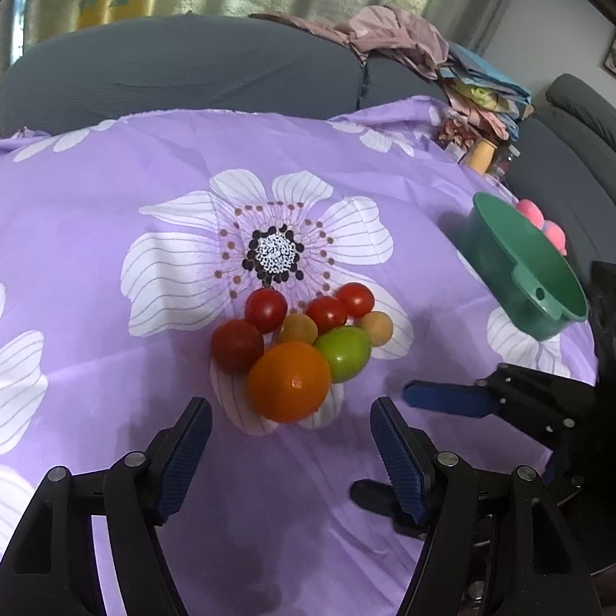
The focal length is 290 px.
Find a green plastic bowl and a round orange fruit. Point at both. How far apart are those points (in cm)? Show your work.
Green plastic bowl: pixel (533, 283), depth ~ 19.4 cm
Round orange fruit: pixel (288, 384), depth ~ 13.8 cm
Offset across the image ~ 22.6 cm
Depth offset = 19.4 - 13.8 = 5.6 cm
Distance = sqrt(offset across the image**2 + depth offset**2) = sqrt(22.6**2 + 5.6**2) = 23.3 cm
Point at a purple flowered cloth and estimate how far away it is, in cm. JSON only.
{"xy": [77, 283], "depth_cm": 16.6}
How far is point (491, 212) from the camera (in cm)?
30.9
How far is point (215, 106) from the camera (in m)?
0.411
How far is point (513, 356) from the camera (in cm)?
20.9
